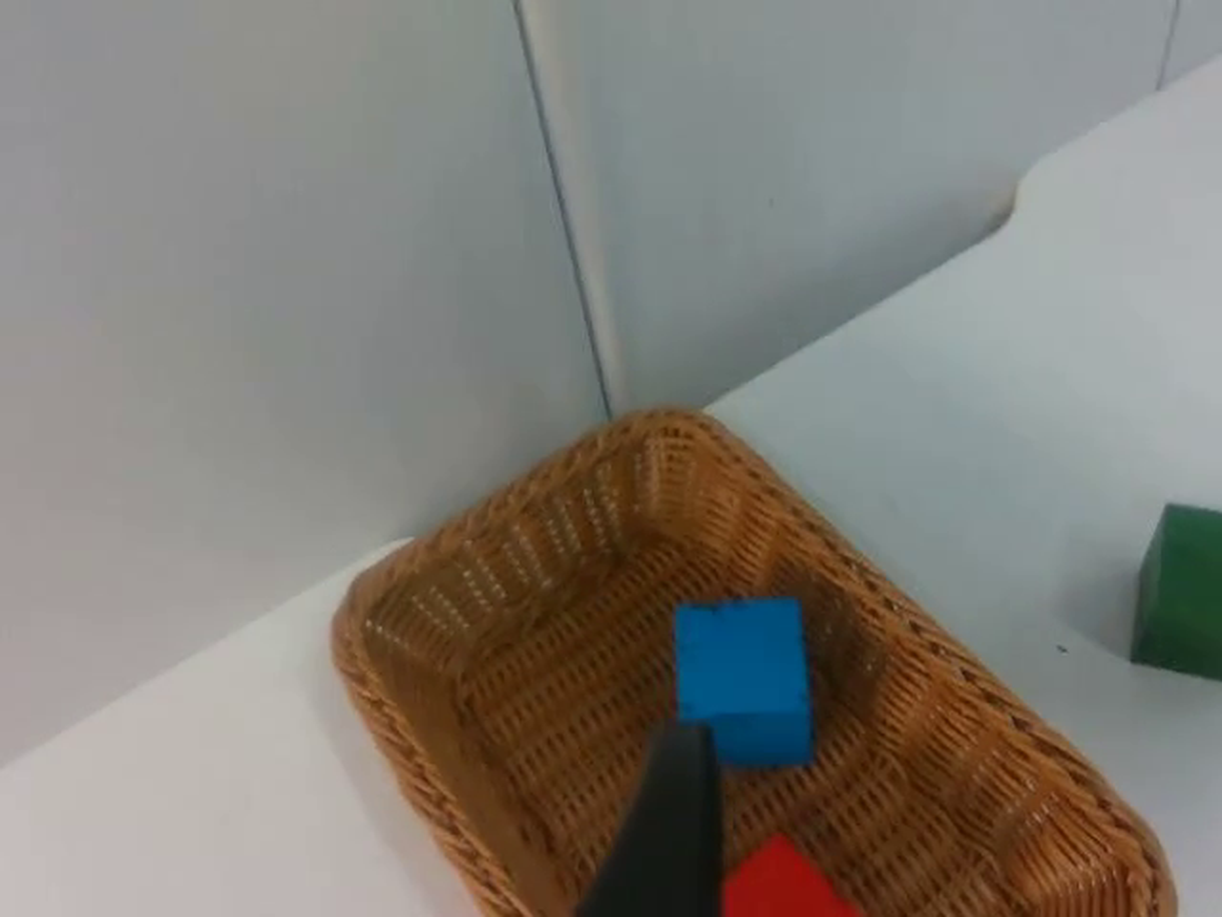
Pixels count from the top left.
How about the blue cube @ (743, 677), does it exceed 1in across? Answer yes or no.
yes
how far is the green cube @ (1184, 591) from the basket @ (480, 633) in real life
29.2cm
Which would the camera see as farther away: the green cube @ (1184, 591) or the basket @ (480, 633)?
the basket
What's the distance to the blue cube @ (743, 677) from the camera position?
44.8cm
